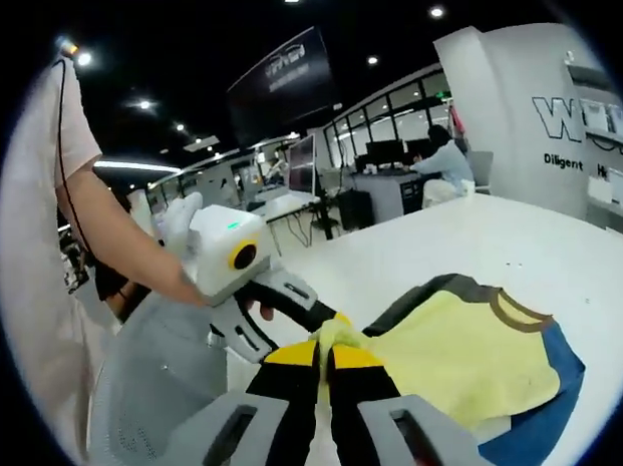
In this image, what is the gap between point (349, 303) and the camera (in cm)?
37.9

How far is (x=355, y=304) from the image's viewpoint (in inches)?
14.65

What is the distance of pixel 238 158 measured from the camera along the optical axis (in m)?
5.637

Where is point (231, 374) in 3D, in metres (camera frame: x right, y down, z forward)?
(-0.132, 0.224, 0.269)

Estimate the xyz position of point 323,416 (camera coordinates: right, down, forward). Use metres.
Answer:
(0.011, 0.210, 0.177)

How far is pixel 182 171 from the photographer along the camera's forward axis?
5.293m

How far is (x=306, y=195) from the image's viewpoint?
0.806 m

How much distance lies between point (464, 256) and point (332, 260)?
347mm

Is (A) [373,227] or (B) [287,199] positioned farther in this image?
(B) [287,199]

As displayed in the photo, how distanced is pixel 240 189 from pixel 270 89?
5.460 meters

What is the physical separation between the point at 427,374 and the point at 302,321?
175mm

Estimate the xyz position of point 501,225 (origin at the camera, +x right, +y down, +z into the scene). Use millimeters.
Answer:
(600, -35, 477)

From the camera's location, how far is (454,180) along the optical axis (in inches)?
65.70

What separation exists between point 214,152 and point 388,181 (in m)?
5.214

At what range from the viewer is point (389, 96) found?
12.067ft

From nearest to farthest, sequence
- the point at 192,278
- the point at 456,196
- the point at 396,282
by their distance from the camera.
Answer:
the point at 192,278 < the point at 396,282 < the point at 456,196

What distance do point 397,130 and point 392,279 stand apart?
4522 millimetres

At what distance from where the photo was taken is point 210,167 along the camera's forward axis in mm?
5502

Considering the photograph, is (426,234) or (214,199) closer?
(426,234)

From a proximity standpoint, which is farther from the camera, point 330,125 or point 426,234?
point 330,125

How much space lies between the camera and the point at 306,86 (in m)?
0.597

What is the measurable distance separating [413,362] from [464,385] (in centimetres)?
8.0

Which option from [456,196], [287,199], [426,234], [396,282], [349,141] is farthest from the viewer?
[349,141]
